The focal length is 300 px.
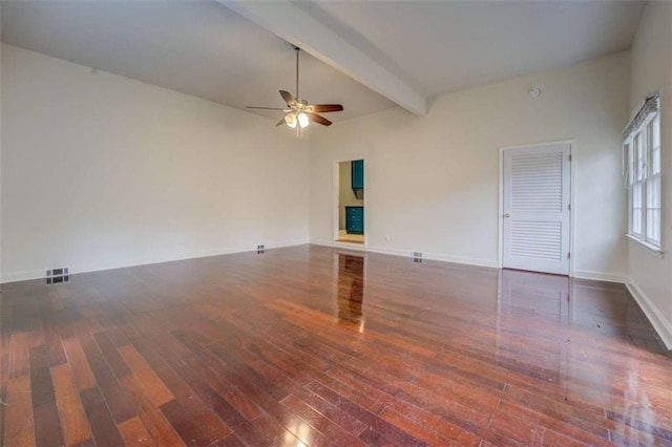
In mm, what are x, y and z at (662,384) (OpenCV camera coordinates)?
(2024, 1001, 1876)

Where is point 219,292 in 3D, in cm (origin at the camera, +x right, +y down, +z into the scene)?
(-147, 87, 384)

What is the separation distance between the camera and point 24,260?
434 centimetres

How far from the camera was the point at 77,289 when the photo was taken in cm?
394

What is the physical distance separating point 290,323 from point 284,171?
18.3 feet

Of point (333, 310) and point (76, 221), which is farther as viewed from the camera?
point (76, 221)

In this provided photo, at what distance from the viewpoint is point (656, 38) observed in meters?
2.90

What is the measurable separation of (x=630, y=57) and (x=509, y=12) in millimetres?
2208

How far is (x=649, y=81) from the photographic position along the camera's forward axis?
318 centimetres

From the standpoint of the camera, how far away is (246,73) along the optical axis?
4.88 metres

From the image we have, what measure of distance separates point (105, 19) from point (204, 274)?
348 cm

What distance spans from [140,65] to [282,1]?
2943 mm

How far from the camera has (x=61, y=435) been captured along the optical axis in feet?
4.80

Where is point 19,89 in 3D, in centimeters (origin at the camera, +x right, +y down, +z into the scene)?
(-445, -188, 425)

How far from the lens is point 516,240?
16.7 feet

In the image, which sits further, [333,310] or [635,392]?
[333,310]

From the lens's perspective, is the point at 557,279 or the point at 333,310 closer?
the point at 333,310

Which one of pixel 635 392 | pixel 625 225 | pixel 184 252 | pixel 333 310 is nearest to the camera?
pixel 635 392

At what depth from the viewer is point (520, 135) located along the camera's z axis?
196 inches

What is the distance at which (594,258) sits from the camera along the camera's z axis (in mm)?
4418

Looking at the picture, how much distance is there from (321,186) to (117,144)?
447cm

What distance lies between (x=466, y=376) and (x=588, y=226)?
390cm

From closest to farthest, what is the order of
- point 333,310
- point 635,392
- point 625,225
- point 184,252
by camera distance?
point 635,392 → point 333,310 → point 625,225 → point 184,252
